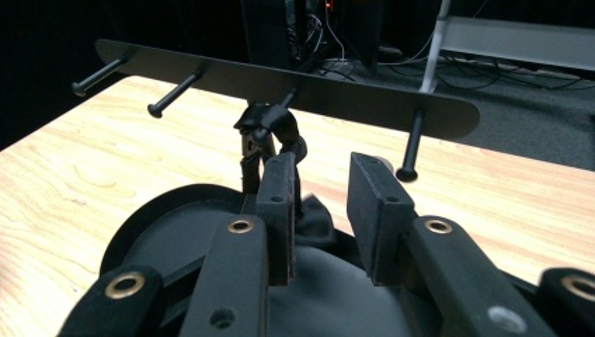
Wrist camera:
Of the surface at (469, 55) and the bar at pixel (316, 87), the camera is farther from the surface at (469, 55).
